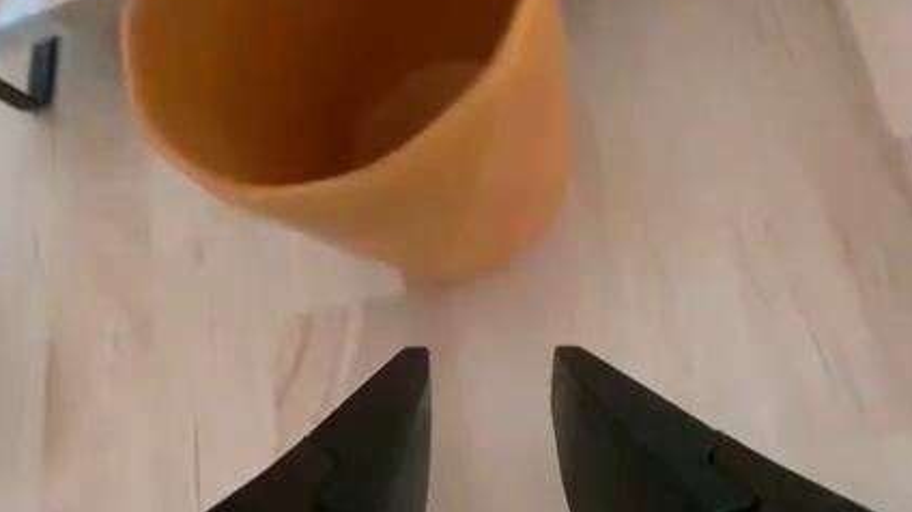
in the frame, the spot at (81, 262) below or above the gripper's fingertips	above
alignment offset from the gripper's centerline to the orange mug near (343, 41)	left: 1.4 in; up: 1.7 in
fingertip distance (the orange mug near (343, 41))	4.3 in
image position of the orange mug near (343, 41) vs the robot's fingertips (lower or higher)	higher
